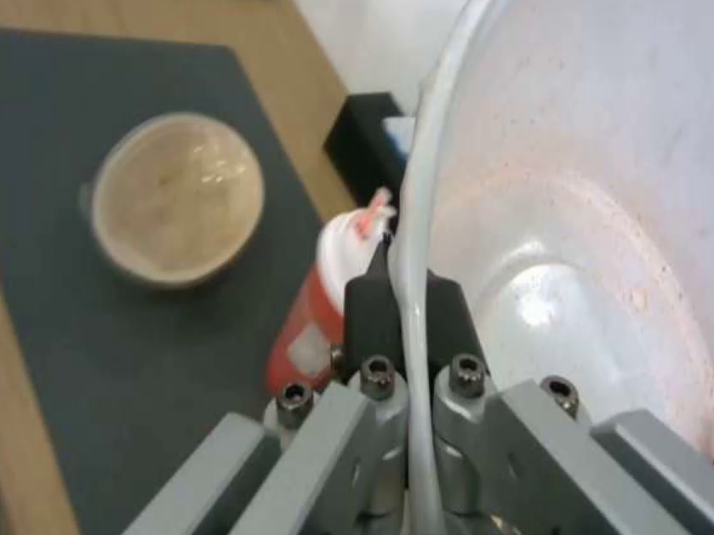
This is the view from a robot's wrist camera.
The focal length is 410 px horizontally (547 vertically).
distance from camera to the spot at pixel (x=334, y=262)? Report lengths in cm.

Approximately 37.1 cm.

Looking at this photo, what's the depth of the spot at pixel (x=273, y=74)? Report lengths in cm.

Estimated at 78.5 cm.

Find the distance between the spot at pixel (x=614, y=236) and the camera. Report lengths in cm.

Its depth is about 21.4 cm.

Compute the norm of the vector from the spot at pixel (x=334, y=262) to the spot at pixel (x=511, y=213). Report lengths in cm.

Around 19.2 cm, point to point.

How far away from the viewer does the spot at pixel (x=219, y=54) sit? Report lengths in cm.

72.8 cm or so.

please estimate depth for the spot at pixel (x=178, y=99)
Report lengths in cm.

The camera is 63.8 cm from the spot at pixel (x=178, y=99).

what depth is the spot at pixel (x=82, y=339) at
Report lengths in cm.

It's 43.9 cm away.

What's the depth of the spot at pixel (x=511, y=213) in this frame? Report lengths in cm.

That's 20.7 cm.

